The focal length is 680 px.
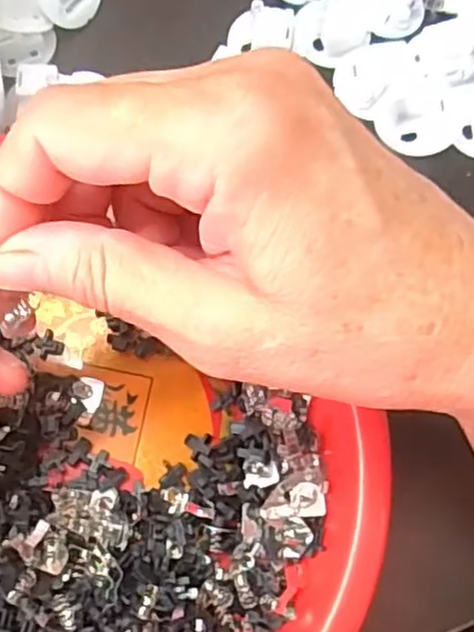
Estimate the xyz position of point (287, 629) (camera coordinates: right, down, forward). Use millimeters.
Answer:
(16, 104, 224)

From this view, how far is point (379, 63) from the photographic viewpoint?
0.975 feet

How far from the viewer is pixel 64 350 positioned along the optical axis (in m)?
0.253

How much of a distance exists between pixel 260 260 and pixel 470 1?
8.58 inches

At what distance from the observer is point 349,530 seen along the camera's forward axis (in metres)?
0.231

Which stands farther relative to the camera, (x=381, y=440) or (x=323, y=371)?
(x=381, y=440)

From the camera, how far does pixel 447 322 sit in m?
0.145

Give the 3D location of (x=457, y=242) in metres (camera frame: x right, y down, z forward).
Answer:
(0.047, -0.016, 0.152)

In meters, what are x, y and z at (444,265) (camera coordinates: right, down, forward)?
(0.043, -0.010, 0.147)

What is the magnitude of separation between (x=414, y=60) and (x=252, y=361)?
20.5 cm

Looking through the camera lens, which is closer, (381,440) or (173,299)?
(173,299)

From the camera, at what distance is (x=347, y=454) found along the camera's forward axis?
0.779 feet

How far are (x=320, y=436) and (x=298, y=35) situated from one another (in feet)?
0.565

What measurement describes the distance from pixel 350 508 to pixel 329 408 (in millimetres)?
35

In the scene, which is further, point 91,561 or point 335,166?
point 91,561

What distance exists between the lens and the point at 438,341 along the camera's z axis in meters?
0.146

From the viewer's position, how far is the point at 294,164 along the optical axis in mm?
134

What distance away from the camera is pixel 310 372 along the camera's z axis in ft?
0.487

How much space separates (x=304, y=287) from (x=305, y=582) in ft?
0.431

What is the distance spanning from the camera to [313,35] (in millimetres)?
297

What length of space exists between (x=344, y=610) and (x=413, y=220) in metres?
0.139
